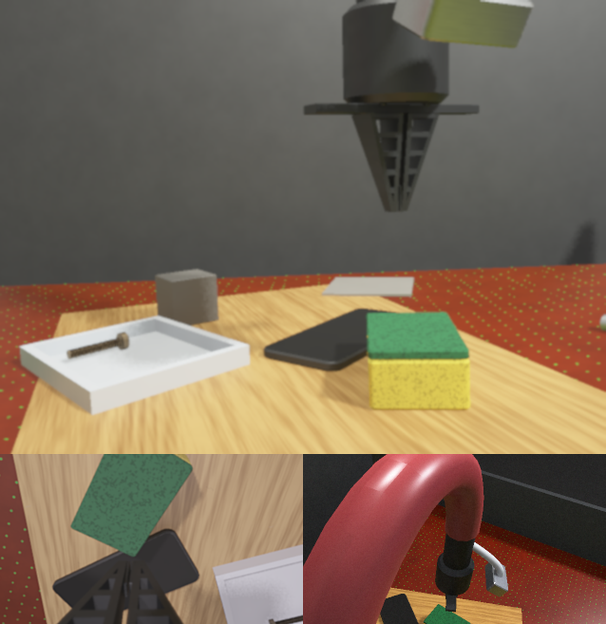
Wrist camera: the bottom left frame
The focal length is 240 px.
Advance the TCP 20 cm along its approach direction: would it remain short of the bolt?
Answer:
No
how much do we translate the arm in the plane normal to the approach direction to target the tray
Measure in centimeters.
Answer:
16.6 cm right, 13.3 cm down
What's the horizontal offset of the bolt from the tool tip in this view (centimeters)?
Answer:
18.2 cm right
